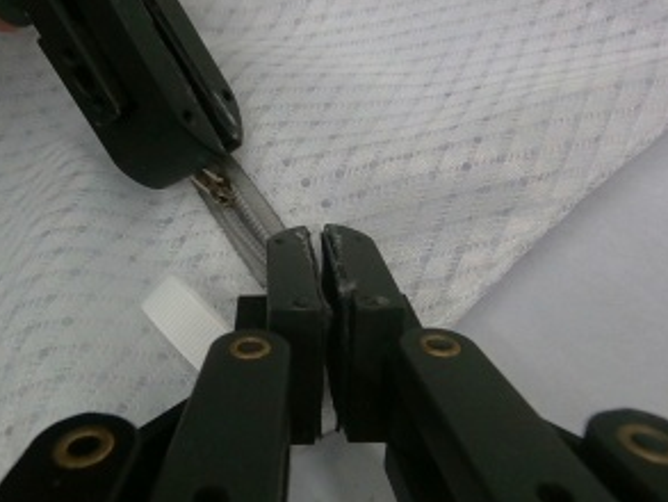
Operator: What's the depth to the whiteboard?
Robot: I can't find the whiteboard in this picture.
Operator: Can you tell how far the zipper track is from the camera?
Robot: 12.0 cm
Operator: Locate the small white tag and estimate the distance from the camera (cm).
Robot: 185,316, 9.5 cm
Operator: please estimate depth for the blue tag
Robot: I don't see any blue tag in this image.
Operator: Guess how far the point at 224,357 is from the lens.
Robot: 6.5 cm
